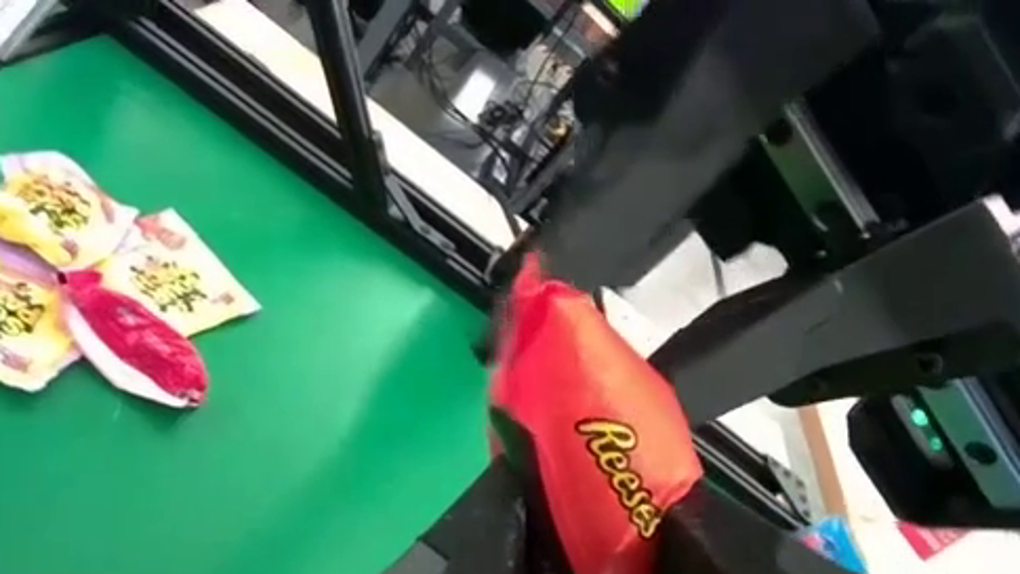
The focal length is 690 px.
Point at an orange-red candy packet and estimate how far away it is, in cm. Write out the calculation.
Location: (579, 396)
Endpoints: (539, 500), (700, 467)
Apparent size = sqrt((700 - 539)^2 + (500 - 467)^2) = 164 px
Real size: about 2.3 cm
Distance from the camera = focal length * real size / apparent size = 690 * 2.3 / 164 = 9.7 cm
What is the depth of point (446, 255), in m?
0.546
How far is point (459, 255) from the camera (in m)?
0.567
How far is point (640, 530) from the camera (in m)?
0.087
